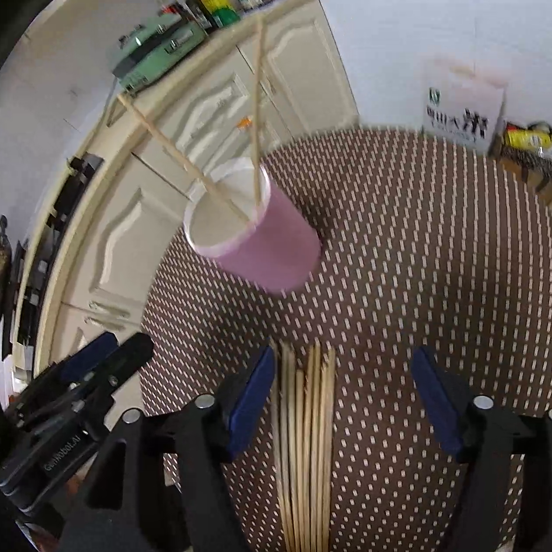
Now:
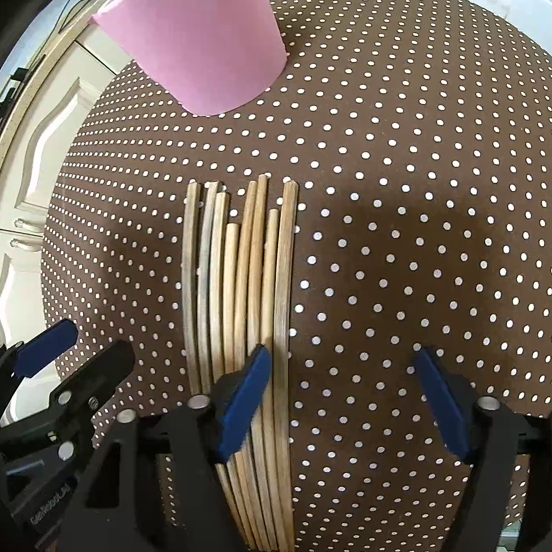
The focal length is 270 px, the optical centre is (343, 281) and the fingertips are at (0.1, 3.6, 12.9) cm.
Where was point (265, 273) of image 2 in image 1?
[321, 400]
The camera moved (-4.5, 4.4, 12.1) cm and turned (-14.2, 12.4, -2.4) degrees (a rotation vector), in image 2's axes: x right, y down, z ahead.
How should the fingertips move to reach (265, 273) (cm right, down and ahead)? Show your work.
In image 1: (321, 400)
Lens distortion: too large to triangulate
Depth ≈ 11.6 cm
Right of the camera = (x - centre x) * depth / focal length = (265 - 343) * 11.6 / 270 = -3.4 cm
Down from the camera = (y - centre y) * depth / focal length = (273 - 281) * 11.6 / 270 = -0.3 cm
Offset = (right, down, depth) - fingertips = (-3.4, -0.3, 11.6) - (0.1, 3.6, 12.9) = (-3.5, -3.9, -1.3) cm
Would the fingertips close on that exact spot? no
